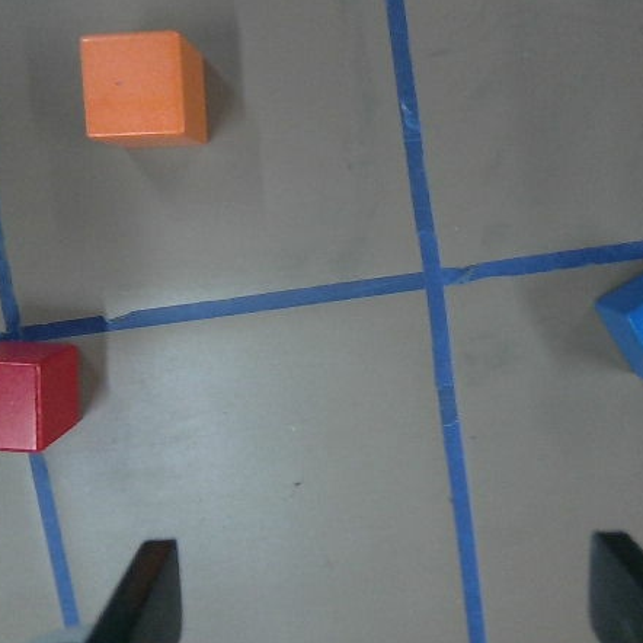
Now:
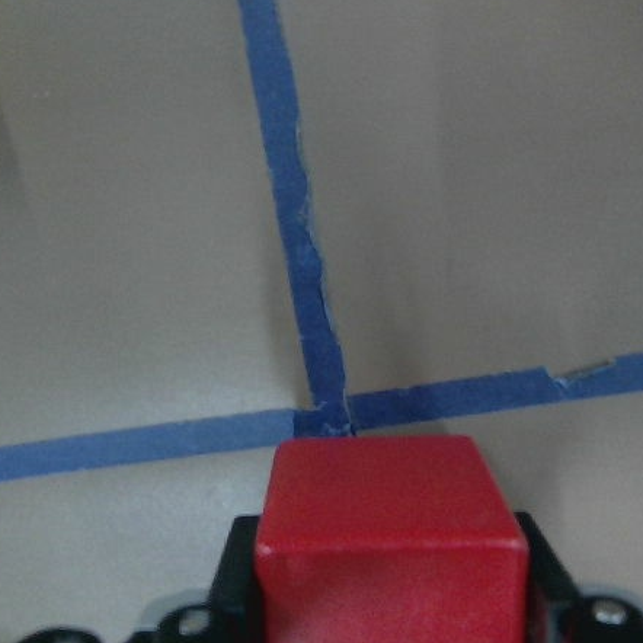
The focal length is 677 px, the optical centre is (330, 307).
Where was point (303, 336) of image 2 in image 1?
[2, 299]
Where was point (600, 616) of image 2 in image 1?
on the gripper
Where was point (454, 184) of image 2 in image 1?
[62, 236]
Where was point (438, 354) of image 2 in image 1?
[59, 308]
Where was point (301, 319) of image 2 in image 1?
[1, 292]
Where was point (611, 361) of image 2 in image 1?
[130, 313]
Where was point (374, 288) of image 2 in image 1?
[31, 279]
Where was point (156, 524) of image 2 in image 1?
out of view
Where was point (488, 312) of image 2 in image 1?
[78, 291]
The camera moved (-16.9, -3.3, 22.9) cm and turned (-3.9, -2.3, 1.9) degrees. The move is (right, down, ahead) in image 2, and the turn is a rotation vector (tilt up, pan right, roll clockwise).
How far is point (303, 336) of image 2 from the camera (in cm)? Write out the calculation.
In image 1: (2, 299)
Lens distortion: small
Without the rotation = (2, 299) rotated by (3.9, 2.3, -1.9) degrees = (33, 264)
Disparity in x = 33 − 303 = -270 px
Pixels from centre = 33 − 330 = -297 px
Depth = (focal length × move right − pixels from centre × move ahead) / disparity = (677 × (-16.9) − (-297) × 22.9) / (-270) = (-11441.3 − (-6801.3)) / (-270) = -4640 / (-270) = 17.2 cm
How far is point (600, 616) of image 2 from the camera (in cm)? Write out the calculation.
In image 1: it moves with the camera, so can't triangulate
Depth ≈ 10.9 cm
